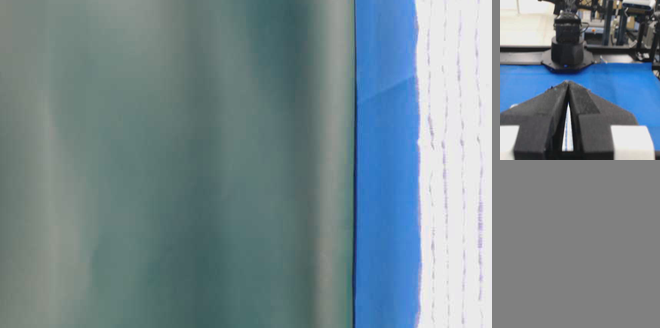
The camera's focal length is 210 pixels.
Pixel x=567, y=77 is at a depth of seven hundred seventy millimetres.
The blue sheet at x=503, y=86 sits six hundred ninety-seven millimetres from the camera.
Looking at pixel x=588, y=108 and pixel x=628, y=79, what sits nearer the lens is pixel x=588, y=108.
Relative to the camera, pixel x=607, y=59 sits at a depth of nine hundred twenty-five millimetres.
The camera is separated from pixel x=631, y=71 by eight hundred twenty-nine millimetres.
The camera is separated from pixel x=637, y=39 by nine hundred eighty millimetres.
The range from the camera to pixel x=525, y=80 is seven hundred thirty-eight millimetres.
